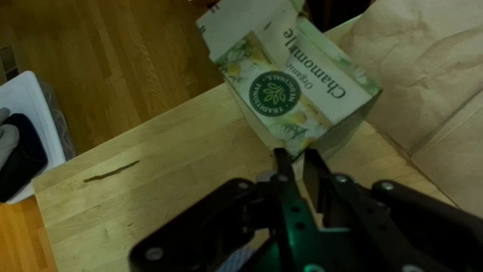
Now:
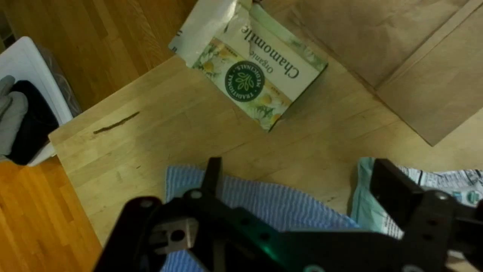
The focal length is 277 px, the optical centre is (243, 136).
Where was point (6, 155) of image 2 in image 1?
out of view
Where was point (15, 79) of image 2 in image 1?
[10, 112]
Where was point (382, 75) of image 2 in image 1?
[417, 139]
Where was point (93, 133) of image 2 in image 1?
[84, 181]
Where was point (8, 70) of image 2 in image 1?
[5, 102]
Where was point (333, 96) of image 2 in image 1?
[360, 158]
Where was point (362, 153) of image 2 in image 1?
hidden
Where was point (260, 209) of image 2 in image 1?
out of view
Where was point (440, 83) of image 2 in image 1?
out of view
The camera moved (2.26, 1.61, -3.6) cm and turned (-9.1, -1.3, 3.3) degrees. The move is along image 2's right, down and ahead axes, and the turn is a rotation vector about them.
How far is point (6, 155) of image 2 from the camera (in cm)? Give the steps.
Same point in image 1: out of view, so can't triangulate
Estimated depth ≈ 135.2 cm
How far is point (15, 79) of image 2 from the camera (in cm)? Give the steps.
Same point in image 1: (10, 112)
Lens distortion: small
Without the rotation = (10, 112) rotated by (9.1, 1.3, -3.3) degrees = (13, 81)
Disparity in x = 13 - 15 = -2 px, too small to triangulate
Estimated depth ≈ 140.1 cm
